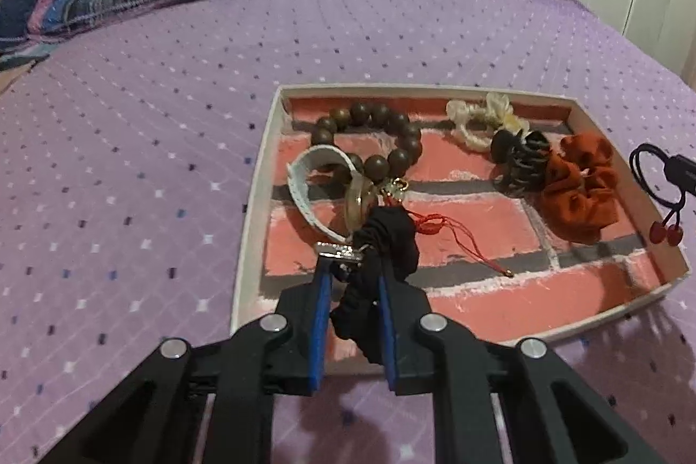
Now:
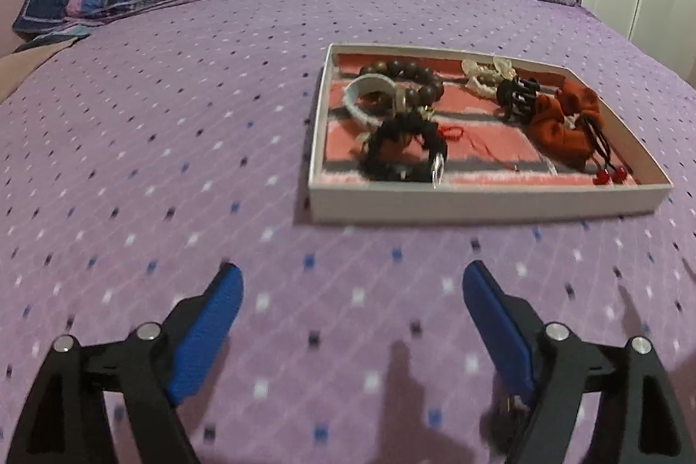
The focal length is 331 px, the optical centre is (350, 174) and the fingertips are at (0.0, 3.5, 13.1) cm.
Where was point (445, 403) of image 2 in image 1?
out of view
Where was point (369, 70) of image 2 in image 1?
[326, 124]
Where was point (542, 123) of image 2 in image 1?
[557, 195]
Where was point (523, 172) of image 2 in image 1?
[518, 275]
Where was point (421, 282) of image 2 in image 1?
[373, 451]
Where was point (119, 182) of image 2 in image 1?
[52, 286]
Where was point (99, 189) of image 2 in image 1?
[35, 293]
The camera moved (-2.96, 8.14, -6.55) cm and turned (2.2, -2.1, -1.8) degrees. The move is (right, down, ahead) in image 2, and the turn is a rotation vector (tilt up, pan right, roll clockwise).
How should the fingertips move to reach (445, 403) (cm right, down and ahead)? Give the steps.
In image 1: out of view, so can't triangulate
Depth by eye ≈ 12.6 cm
Right of the camera ≈ 4.5 cm
Down from the camera ≈ 11.1 cm
From the fingertips = (right, down, depth) - fingertips = (4.5, 11.1, 12.6) - (0.0, 3.5, 13.1) = (4.5, 7.6, -0.5) cm
Between the fingers? no
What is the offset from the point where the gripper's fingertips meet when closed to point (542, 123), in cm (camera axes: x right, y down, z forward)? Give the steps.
In image 1: (557, 195)
Lens distortion: too large to triangulate
Depth by eye ≈ 28.2 cm
Right of the camera ≈ 18.8 cm
Down from the camera ≈ -4.9 cm
From the fingertips = (right, down, depth) - fingertips = (18.8, -4.9, 28.2) - (0.0, 3.5, 13.1) = (18.8, -8.4, 15.1) cm
Between the fingers? no
